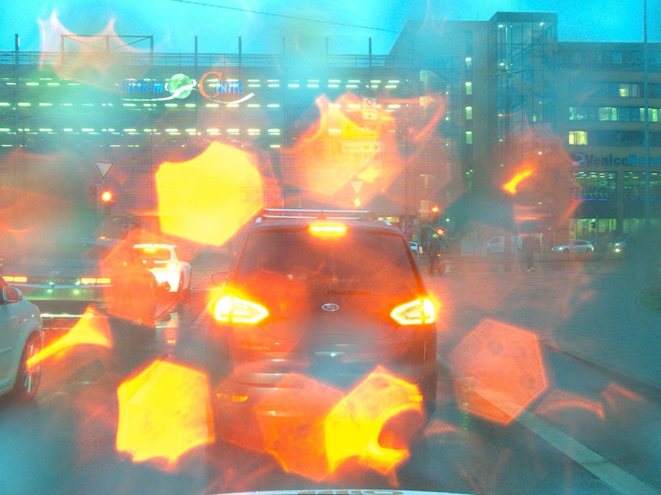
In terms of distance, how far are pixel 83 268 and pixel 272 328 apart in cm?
597

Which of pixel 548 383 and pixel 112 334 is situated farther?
pixel 112 334

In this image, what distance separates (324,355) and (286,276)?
1.95 ft

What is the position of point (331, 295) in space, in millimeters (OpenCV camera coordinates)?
(4, 325, 4751)

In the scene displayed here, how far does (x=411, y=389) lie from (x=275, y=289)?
1.17 m

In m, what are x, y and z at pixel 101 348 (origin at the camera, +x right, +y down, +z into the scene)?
(-3.34, 1.41, 9.66)

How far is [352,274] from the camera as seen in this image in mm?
4747

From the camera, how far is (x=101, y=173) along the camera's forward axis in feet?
82.8

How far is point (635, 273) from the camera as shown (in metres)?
23.6

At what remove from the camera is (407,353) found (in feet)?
15.5

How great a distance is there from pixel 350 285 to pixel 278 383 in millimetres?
821

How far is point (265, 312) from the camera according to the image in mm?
4716

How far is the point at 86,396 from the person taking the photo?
377 inches

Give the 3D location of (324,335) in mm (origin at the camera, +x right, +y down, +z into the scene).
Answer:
(-46, 584, 4643)

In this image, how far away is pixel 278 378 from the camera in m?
4.63

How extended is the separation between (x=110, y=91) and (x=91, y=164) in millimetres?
2737

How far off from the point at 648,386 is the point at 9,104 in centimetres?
8459

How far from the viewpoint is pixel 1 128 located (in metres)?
78.7

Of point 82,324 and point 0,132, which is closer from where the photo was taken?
point 82,324

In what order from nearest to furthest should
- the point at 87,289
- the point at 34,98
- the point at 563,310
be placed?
the point at 87,289 < the point at 563,310 < the point at 34,98

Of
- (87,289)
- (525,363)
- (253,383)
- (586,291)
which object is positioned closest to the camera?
(253,383)

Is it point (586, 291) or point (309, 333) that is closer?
point (309, 333)

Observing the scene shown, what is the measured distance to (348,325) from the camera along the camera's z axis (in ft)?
15.5
